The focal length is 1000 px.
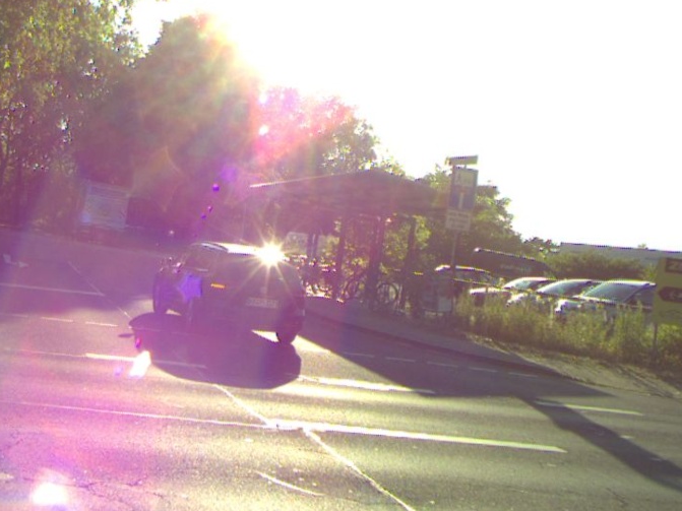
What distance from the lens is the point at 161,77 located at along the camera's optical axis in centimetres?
5388

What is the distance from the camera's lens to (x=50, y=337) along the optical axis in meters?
12.9

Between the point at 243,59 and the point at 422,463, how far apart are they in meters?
53.5

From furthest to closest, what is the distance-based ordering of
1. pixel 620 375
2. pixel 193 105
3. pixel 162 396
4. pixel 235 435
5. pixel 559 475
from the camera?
pixel 193 105
pixel 620 375
pixel 162 396
pixel 559 475
pixel 235 435

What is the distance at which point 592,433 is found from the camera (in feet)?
38.5

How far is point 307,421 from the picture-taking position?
9.36m

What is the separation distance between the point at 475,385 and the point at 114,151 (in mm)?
56938

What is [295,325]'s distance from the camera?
15.3 meters

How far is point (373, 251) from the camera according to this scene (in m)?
33.5

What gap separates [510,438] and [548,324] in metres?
12.7

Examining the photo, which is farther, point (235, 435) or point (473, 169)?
point (473, 169)

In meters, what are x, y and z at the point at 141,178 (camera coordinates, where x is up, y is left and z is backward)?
(4.69, 12.61, -62.16)

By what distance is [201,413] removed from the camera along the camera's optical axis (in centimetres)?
895

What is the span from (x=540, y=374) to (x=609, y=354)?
13.7 ft

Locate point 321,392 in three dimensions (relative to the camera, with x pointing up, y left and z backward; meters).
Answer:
(-1.50, 0.26, -11.53)

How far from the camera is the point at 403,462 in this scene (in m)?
8.06

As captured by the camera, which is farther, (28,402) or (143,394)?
(143,394)

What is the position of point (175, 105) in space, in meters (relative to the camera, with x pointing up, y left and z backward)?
(7.99, 9.20, -54.73)

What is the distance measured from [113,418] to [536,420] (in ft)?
19.0

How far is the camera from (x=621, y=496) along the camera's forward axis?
813cm

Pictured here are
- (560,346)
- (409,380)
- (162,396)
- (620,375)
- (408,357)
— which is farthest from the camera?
(560,346)

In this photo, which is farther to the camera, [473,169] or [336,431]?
[473,169]

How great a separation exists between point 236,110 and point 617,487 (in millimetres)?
48257
